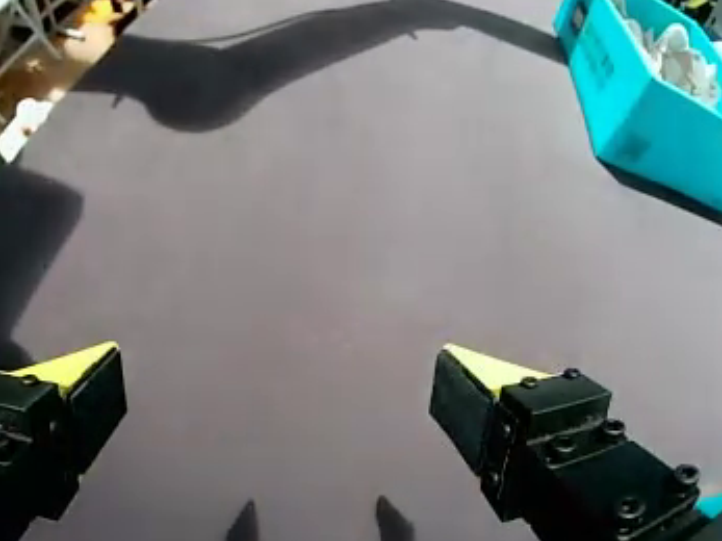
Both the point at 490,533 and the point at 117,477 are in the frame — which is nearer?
the point at 117,477

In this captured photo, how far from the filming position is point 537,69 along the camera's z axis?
57.3 cm

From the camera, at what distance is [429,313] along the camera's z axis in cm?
35.9

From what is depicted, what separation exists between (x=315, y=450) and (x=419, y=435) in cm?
7.7

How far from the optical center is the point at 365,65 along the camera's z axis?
49.4 cm

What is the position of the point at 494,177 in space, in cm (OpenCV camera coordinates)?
(14.4, -9.3, 44.5)

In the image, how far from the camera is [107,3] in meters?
1.622

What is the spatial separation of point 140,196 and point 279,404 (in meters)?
0.220

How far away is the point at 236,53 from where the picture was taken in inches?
18.39

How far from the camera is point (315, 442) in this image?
295mm

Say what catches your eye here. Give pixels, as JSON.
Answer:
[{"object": "shoebox", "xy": [660, 96]}]

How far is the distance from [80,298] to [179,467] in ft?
0.511

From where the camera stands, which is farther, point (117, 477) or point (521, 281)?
point (521, 281)

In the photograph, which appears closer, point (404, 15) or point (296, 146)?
point (296, 146)

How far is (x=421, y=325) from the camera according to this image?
13.88 inches

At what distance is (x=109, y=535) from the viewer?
22.9 cm

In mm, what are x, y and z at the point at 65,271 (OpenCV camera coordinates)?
(-242, 10, 305)

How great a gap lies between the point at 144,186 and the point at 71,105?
0.535ft
